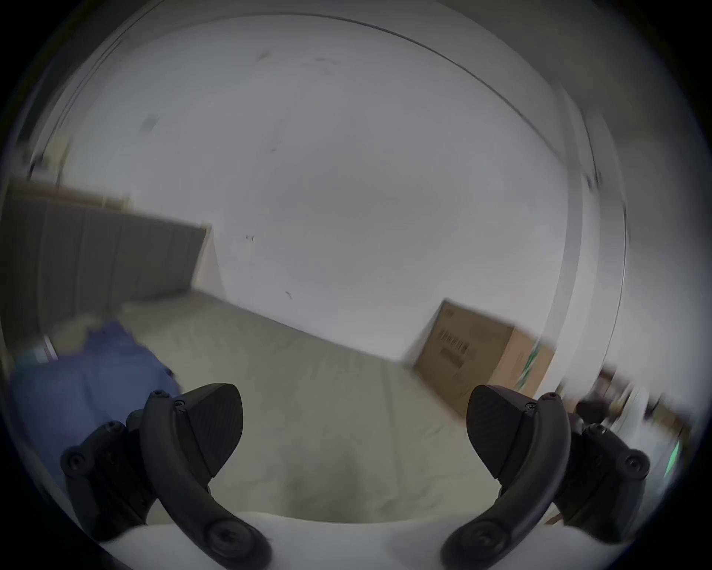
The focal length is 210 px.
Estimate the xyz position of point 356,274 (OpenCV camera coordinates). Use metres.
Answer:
(0.003, -0.064, 1.191)

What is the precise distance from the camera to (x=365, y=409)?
2.120 feet

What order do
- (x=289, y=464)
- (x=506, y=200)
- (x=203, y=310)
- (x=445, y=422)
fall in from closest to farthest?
1. (x=289, y=464)
2. (x=445, y=422)
3. (x=203, y=310)
4. (x=506, y=200)

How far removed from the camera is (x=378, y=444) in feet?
1.60

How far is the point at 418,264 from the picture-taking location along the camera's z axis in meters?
1.25

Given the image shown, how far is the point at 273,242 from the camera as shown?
3.565 feet

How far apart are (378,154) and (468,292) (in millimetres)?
1094

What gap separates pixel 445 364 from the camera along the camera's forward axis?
1056 mm

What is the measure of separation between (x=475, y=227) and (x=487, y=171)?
1.651 feet

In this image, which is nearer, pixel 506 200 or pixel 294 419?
pixel 294 419

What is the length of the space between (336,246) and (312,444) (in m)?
0.96

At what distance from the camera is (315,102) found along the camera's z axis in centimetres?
100.0

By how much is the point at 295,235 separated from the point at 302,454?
1010mm

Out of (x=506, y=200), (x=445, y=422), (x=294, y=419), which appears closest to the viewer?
(x=294, y=419)

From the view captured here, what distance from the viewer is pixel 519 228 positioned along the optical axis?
1.38 m

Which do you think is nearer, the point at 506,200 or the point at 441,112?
the point at 441,112

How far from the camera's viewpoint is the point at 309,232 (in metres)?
1.11

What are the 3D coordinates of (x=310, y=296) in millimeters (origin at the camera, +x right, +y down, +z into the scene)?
(-256, 59, 1159)

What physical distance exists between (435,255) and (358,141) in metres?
0.86

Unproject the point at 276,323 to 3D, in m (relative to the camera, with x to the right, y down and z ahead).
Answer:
(-0.438, 0.206, 1.088)

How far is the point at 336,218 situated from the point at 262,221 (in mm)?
416

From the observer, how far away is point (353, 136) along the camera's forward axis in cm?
107.7

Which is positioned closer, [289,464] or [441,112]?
[289,464]
